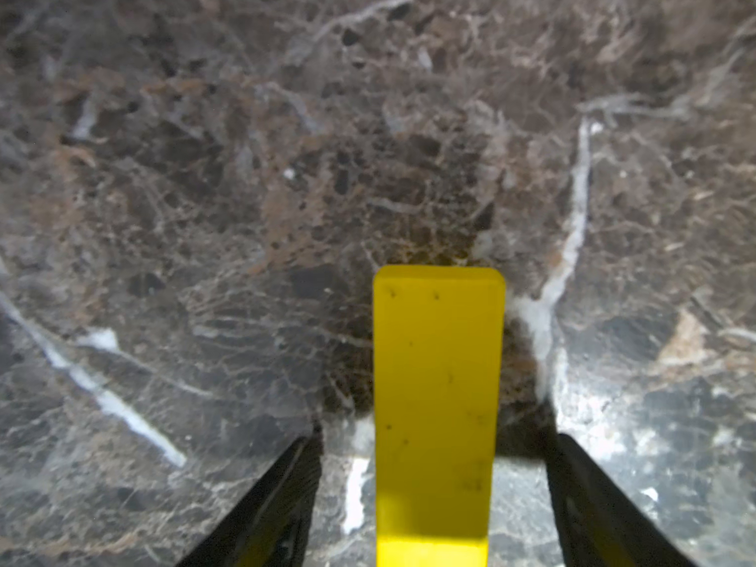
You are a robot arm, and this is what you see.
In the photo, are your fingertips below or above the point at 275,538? above
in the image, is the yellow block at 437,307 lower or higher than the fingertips higher
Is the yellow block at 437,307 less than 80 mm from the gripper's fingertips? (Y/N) Y
